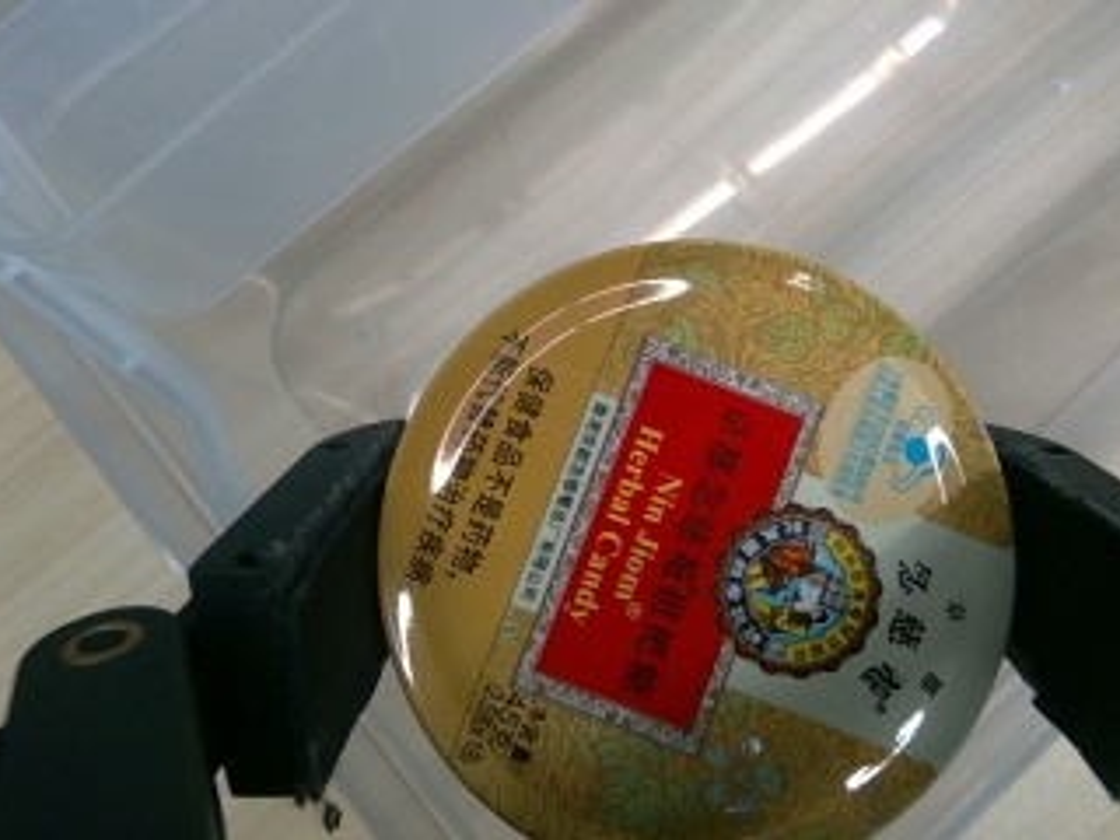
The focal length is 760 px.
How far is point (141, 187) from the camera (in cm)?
23.0
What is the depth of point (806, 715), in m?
0.076
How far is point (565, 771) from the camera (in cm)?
7.5
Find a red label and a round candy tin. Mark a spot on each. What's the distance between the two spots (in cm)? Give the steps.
Red label: pixel (635, 642), depth ≈ 7.7 cm
Round candy tin: pixel (694, 544), depth ≈ 7.7 cm
Difference across the image ≈ 1.1 cm
Depth difference = 7.7 - 7.7 = 0.0 cm
Straight-line distance = sqrt(difference across the image^2 + depth difference^2) = sqrt(1.1^2 + 0.0^2) = 1.1 cm
